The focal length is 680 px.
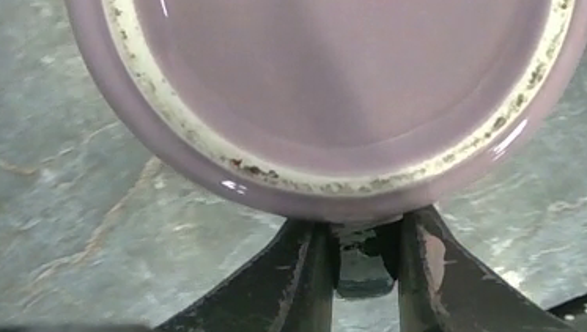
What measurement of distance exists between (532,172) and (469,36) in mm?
127

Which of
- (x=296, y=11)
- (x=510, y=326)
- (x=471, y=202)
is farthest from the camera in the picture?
(x=471, y=202)

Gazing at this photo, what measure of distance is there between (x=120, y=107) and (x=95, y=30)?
12 mm

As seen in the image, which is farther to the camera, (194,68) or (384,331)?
(384,331)

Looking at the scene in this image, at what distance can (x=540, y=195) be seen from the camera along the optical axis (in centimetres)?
21.9

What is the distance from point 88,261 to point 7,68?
0.06 m

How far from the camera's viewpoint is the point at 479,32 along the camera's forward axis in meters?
0.10

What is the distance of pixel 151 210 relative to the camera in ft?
0.68

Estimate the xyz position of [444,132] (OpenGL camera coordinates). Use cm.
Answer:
(2.4, 0.5, -10.4)

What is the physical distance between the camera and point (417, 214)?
0.12 m

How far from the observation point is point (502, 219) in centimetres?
22.1

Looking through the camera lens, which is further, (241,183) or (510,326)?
(241,183)

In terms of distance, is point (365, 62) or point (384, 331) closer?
point (365, 62)

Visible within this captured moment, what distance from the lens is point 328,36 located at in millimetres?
101

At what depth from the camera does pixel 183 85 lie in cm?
10.2

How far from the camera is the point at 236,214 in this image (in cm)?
21.0

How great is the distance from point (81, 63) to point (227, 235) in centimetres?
6.5

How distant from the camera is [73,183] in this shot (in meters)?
0.20

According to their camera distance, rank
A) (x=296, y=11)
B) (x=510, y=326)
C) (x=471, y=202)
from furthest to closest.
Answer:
1. (x=471, y=202)
2. (x=296, y=11)
3. (x=510, y=326)

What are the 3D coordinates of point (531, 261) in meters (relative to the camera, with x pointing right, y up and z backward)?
(0.082, -0.033, -0.229)

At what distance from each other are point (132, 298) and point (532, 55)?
0.16m

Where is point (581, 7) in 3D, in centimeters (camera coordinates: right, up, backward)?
(4.4, 2.4, -9.8)

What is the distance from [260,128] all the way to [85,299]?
0.437ft
